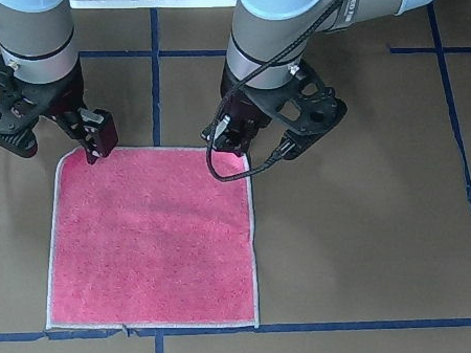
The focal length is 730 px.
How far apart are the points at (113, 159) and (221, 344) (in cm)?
27.2
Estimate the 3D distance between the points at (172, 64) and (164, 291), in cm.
33.1
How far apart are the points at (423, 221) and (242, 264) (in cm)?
23.7
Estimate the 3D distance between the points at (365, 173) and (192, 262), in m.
0.255
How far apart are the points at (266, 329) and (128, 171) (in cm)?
26.5
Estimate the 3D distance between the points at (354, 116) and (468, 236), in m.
0.216
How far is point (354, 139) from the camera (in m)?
0.956
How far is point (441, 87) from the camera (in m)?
0.994
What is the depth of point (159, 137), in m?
0.940
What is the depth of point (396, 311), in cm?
85.1
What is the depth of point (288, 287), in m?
0.862
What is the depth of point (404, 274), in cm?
87.9
